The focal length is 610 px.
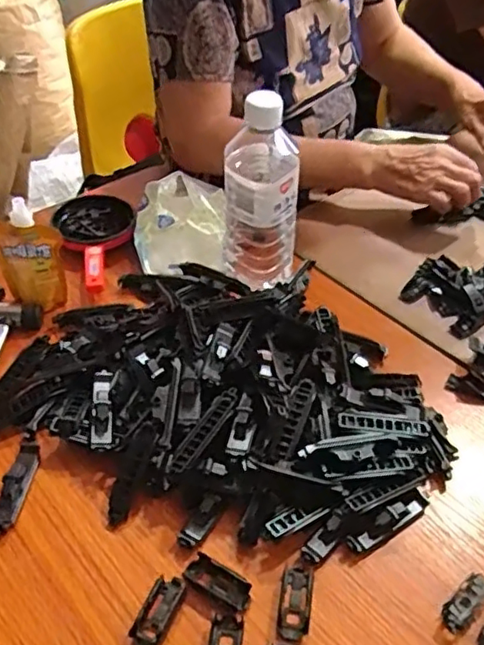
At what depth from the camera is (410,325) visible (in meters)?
0.64

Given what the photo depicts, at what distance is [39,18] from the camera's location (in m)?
1.85

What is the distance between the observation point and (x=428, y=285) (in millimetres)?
664

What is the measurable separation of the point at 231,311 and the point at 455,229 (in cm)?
35.2

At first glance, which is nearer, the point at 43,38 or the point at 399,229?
the point at 399,229

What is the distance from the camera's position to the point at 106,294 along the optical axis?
0.65 m

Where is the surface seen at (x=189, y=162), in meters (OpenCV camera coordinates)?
(-0.070, -0.213, 0.825)

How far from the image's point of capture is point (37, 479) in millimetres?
491

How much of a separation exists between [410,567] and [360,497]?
6.1 cm

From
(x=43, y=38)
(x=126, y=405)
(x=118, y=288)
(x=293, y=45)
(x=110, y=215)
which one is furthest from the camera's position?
(x=43, y=38)

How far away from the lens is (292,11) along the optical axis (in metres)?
0.78

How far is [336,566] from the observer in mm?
440

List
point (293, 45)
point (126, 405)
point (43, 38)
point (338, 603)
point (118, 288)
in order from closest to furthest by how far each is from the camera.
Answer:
point (338, 603) < point (126, 405) < point (118, 288) < point (293, 45) < point (43, 38)

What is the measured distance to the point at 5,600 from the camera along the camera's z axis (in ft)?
1.39

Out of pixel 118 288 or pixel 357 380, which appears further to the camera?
pixel 118 288

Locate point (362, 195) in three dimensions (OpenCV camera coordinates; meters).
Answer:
(0.165, -0.172, 0.835)

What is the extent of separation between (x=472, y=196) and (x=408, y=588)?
1.537ft

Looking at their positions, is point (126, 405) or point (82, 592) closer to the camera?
point (82, 592)

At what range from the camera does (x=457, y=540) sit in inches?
18.05

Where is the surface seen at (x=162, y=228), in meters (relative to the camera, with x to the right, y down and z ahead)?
(-0.087, -0.103, 0.678)

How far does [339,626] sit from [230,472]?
12.9 cm

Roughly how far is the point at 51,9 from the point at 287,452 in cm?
188.4

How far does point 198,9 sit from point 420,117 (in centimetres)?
89.3
